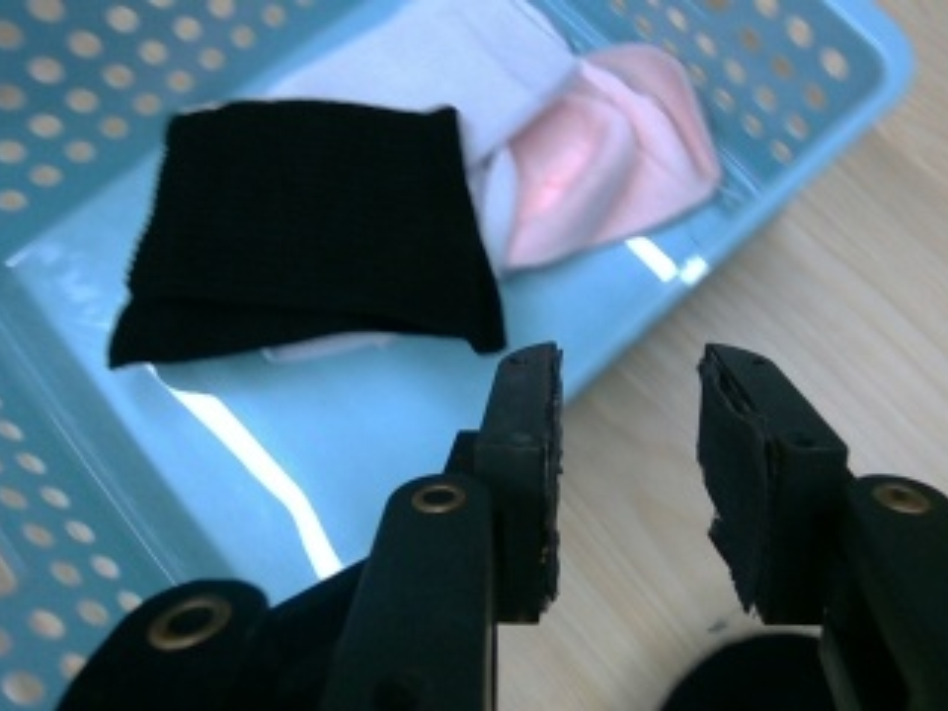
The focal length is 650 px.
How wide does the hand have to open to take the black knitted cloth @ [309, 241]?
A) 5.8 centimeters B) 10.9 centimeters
B
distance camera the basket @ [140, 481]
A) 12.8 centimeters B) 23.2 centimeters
B
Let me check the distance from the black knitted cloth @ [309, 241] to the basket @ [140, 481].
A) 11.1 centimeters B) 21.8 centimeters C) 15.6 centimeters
A
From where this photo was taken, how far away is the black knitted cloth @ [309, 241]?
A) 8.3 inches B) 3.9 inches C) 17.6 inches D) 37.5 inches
A
